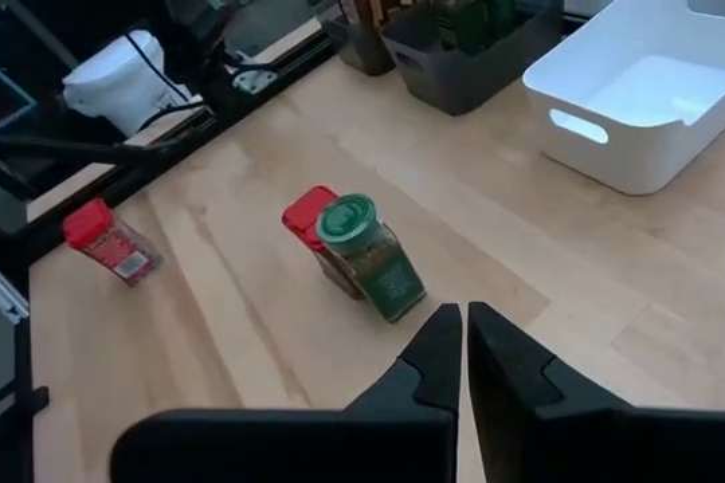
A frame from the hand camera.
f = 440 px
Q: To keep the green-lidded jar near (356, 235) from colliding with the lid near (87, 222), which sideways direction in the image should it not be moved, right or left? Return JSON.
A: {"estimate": "left"}
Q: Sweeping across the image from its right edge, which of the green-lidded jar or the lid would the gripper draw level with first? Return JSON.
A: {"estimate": "the green-lidded jar"}
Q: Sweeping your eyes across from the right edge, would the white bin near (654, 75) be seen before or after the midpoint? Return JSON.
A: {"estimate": "before"}
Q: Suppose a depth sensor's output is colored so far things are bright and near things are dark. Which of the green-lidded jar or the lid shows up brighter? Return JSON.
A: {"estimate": "the lid"}
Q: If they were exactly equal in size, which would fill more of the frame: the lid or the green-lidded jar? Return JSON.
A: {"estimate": "the green-lidded jar"}
